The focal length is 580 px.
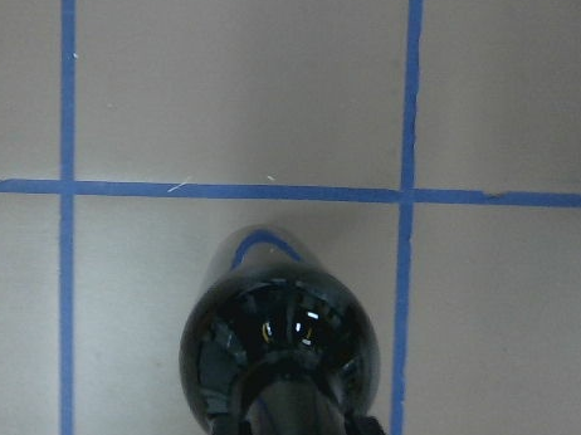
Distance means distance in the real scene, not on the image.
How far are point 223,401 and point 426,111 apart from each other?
29.4cm

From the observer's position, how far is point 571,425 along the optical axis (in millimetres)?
432

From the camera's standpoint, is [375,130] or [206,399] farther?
[375,130]

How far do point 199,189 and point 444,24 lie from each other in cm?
20.7

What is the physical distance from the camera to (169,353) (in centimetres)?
41.4

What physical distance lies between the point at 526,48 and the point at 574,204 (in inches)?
4.53

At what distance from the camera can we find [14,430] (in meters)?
0.409

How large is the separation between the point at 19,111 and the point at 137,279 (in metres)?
0.146

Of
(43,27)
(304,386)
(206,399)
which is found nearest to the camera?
(304,386)

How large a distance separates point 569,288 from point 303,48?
0.256 meters

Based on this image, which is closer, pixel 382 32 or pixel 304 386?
pixel 304 386

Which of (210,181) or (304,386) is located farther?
(210,181)

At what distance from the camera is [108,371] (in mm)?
412

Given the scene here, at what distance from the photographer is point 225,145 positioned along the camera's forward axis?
413 mm

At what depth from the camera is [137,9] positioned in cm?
40.7

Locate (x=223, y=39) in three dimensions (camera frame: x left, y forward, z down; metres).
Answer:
(0.047, 0.411, -0.125)

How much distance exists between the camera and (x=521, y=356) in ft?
1.407

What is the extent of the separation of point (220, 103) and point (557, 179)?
0.245 meters

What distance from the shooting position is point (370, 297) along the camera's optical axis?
42.1cm

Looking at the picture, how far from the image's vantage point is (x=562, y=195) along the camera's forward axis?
0.427m

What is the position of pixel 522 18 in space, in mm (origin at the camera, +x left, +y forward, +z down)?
(-161, 422, -139)

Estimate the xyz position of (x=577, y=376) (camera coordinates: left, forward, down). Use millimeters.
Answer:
(-208, 432, 116)

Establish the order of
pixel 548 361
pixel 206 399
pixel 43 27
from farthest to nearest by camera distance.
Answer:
1. pixel 548 361
2. pixel 43 27
3. pixel 206 399
